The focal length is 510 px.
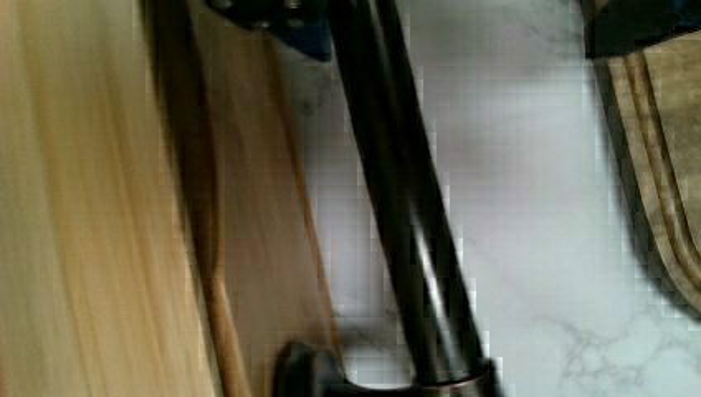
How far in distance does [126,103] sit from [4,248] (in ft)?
0.143

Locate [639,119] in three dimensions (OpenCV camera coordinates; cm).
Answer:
(11.3, -2.9, 20.5)

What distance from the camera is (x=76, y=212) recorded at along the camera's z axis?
0.115 m

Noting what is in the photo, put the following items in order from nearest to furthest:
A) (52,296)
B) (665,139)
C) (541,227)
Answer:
1. (52,296)
2. (665,139)
3. (541,227)

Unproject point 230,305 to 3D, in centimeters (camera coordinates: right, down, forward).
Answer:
(-3.0, 2.6, 12.0)

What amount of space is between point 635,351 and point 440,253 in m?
0.137

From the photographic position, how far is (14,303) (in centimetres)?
11.6

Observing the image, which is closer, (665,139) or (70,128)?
(70,128)

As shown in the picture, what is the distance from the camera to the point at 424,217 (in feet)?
0.438

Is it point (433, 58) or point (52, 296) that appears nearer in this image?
point (52, 296)

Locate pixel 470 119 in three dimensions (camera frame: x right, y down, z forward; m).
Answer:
(0.051, -0.033, 0.230)

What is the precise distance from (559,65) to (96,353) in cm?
20.4

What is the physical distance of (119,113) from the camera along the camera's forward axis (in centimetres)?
11.5

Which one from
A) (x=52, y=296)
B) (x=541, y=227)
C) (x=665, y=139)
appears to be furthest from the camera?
(x=541, y=227)

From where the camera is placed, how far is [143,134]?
0.114m

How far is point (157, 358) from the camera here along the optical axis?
0.111 meters

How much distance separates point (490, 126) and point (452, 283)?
0.113m

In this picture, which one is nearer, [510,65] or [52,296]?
[52,296]

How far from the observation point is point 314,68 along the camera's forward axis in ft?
0.791

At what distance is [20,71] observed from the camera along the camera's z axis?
118 mm

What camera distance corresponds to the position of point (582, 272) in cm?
22.1

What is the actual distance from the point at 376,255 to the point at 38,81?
0.505 ft

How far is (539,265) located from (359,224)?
0.082 metres
